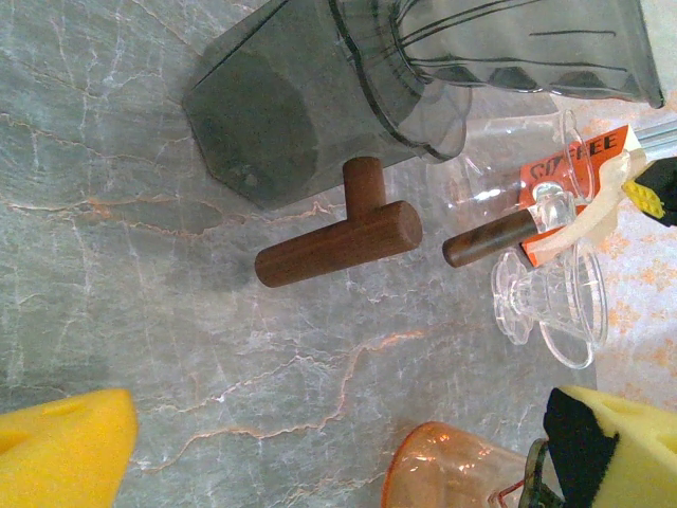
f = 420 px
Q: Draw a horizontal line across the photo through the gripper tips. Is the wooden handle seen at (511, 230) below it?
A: No.
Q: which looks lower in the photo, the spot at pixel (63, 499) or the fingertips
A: In the photo, the spot at pixel (63, 499) appears lower than the fingertips.
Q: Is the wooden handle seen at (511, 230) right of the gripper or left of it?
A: Going by the photo, right.
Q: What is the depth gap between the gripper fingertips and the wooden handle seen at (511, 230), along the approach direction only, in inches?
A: 8 inches in the pointing direction.
